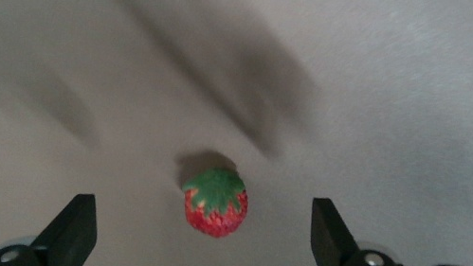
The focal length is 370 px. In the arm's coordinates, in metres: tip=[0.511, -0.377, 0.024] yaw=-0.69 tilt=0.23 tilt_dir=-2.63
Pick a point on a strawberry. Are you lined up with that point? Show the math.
Strawberry: at (215, 194)
Where the gripper would land: (207, 204)
Offset right in the picture: about 0.004 m
Offset up in the picture: about 0.003 m
Picture right, in the arm's axes = (cos(yaw), sin(yaw)) = (cos(-0.69), sin(-0.69)) = (0.771, -0.637)
Picture up, in the arm's axes = (-sin(yaw), cos(yaw)) = (0.637, 0.771)
Move = offset right * picture right + offset up * picture up = 0.004 * (0.771, -0.637) + 0.003 * (0.637, 0.771) = (0.005, 0.000) m
New position = tip + move = (0.511, -0.377) + (0.005, 0.000) = (0.516, -0.377) m
Length of the move = sqrt(0.005^2 + 0.000^2) = 0.005 m
Lined up (within 0.02 m)? 0.005 < 0.02, so yes
